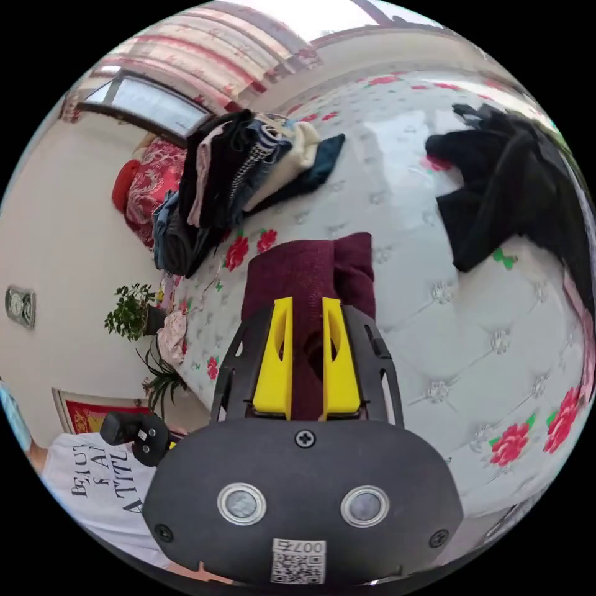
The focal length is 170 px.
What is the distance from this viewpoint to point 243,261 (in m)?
0.63

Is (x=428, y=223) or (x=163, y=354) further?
(x=163, y=354)

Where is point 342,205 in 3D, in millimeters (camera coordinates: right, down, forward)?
(114, -262, 414)

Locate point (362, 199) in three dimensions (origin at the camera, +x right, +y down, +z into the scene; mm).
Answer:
(159, -264, 380)

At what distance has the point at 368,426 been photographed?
47 mm

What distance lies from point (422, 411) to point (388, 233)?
34.7 centimetres

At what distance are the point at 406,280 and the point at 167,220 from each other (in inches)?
37.31

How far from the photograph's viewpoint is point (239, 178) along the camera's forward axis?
458mm

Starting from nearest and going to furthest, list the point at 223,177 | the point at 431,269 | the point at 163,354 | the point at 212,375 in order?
the point at 431,269
the point at 223,177
the point at 212,375
the point at 163,354

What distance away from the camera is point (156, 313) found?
112.1 cm

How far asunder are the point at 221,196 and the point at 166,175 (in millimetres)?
1258

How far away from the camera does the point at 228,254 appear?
0.73m

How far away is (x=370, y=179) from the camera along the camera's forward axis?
0.38m

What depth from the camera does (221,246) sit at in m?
0.80

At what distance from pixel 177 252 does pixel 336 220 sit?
840 millimetres

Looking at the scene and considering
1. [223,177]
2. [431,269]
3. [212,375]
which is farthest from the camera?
[212,375]

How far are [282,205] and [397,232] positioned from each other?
16.76 inches

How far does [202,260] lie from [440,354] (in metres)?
1.14

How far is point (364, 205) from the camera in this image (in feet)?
1.22

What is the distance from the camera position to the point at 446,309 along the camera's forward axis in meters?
0.23

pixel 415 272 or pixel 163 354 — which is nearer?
pixel 415 272

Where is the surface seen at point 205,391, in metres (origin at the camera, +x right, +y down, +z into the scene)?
(-0.410, 0.381, 0.632)
